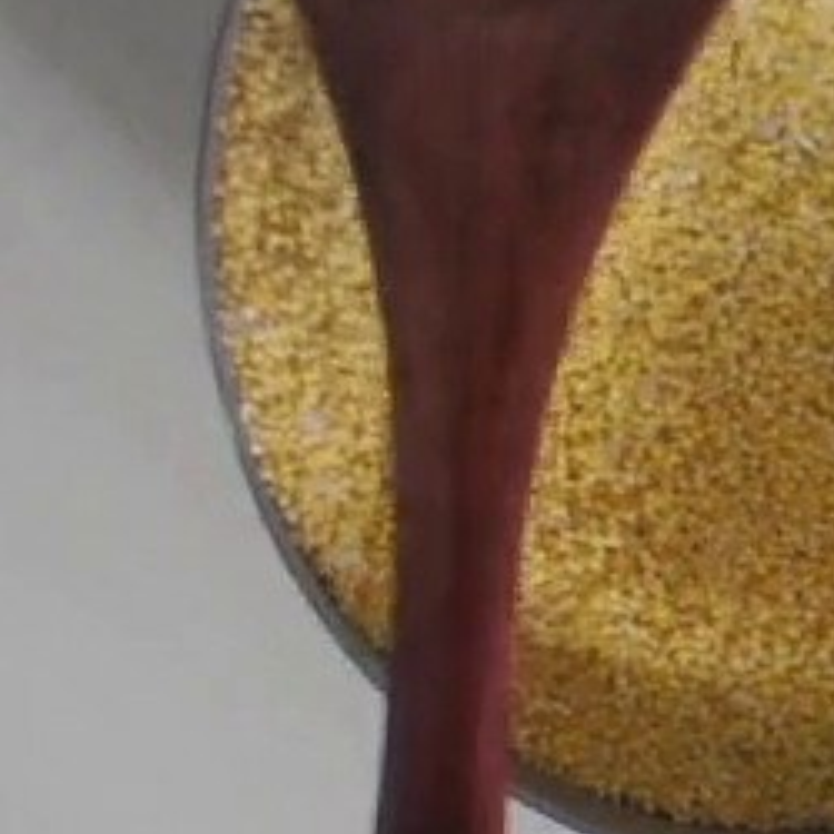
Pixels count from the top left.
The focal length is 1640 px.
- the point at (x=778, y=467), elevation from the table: 5 cm.
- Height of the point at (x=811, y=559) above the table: 6 cm.
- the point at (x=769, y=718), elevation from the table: 6 cm.
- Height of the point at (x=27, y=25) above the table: 0 cm.
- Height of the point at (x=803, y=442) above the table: 5 cm.
